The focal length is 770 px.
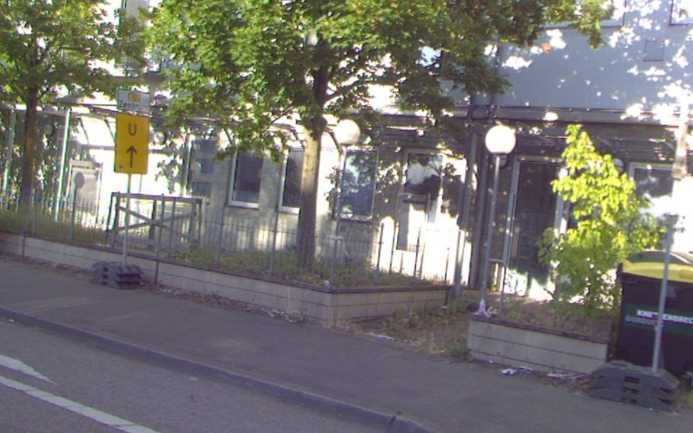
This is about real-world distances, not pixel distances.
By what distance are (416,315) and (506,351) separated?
11.0 ft

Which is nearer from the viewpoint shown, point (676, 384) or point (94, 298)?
point (676, 384)

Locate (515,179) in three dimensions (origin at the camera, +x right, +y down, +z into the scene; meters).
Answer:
(3.43, -0.72, 15.45)

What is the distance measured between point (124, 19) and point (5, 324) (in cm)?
1124

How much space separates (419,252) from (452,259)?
2856 millimetres

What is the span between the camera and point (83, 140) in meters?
22.3

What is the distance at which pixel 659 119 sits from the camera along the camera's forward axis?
13.7m

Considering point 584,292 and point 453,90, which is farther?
point 453,90

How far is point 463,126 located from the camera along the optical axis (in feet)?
52.3

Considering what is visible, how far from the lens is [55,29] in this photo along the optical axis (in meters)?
15.0

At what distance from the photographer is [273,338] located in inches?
373

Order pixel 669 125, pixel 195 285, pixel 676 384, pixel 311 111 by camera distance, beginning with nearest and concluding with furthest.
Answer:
pixel 676 384
pixel 311 111
pixel 195 285
pixel 669 125

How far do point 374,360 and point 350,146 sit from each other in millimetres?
3134

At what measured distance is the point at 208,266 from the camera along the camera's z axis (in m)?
12.2

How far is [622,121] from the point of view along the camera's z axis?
14.1m

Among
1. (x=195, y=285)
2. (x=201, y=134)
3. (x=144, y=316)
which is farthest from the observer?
(x=201, y=134)

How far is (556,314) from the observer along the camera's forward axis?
9.71m

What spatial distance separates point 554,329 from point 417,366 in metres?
2.04

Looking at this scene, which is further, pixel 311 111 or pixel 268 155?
pixel 268 155

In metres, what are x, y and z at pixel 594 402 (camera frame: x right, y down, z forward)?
(2.52, 1.81, 7.62)

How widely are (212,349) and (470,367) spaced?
9.57 feet

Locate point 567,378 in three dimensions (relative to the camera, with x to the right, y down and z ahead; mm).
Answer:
(2469, 1735, 8412)

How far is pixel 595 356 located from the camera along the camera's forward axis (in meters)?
8.30
